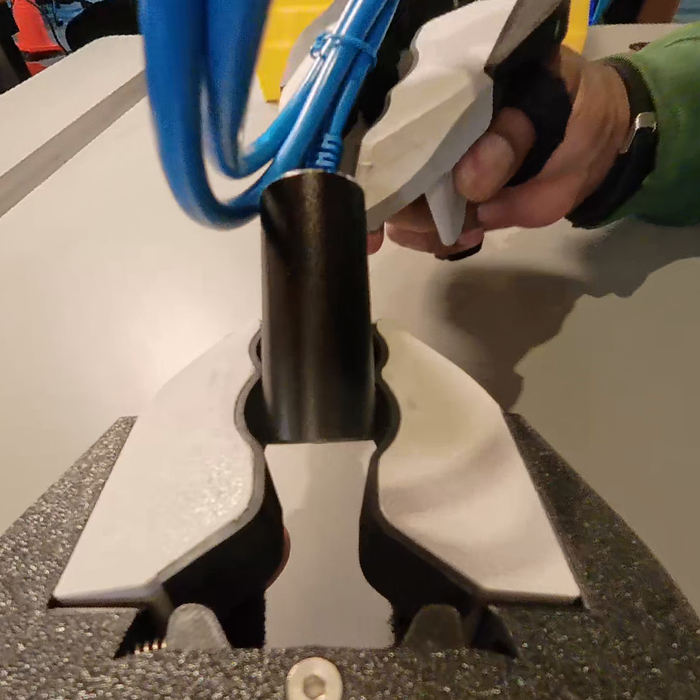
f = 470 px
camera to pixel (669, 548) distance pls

18 centimetres

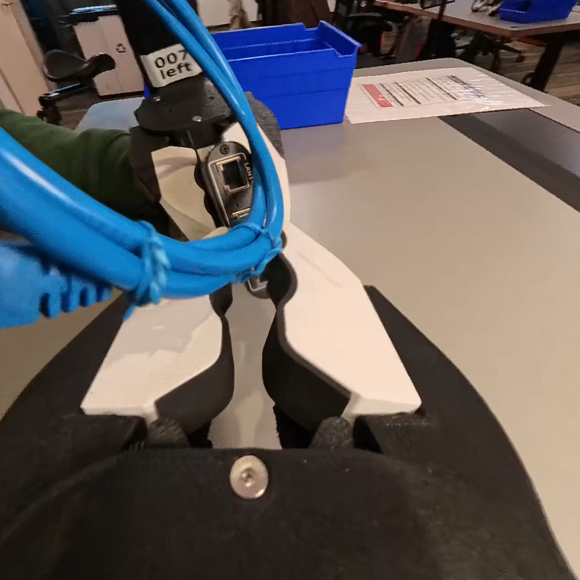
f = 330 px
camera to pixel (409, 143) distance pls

43 centimetres

